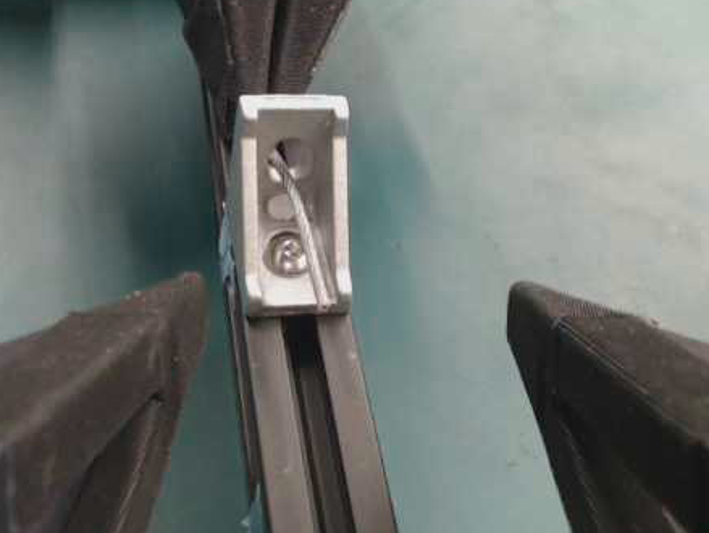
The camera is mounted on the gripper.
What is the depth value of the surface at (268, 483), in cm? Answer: 15.9 centimeters
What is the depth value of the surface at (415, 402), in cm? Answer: 21.9 centimeters
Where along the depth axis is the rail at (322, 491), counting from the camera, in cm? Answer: 16.2 centimeters
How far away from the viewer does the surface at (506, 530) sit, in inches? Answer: 8.0 inches
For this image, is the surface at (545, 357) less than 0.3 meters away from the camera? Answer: yes
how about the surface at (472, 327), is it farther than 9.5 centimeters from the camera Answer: yes
